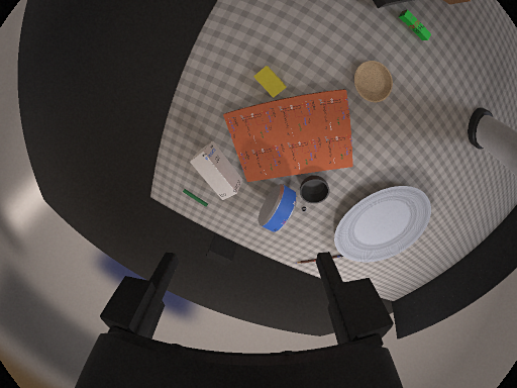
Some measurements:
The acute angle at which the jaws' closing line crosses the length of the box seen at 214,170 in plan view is 58°.
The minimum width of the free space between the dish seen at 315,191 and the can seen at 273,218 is 0.8 cm.
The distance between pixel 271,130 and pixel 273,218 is 14.2 cm.
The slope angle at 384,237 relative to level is 2°.
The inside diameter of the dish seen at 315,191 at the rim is 4.9 cm.
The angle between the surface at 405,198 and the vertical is 70°.
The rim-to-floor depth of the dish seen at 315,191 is 2.0 cm.
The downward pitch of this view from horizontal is 52°.
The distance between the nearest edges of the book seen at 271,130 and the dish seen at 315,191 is 0.6 cm.
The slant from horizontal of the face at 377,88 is 2°.
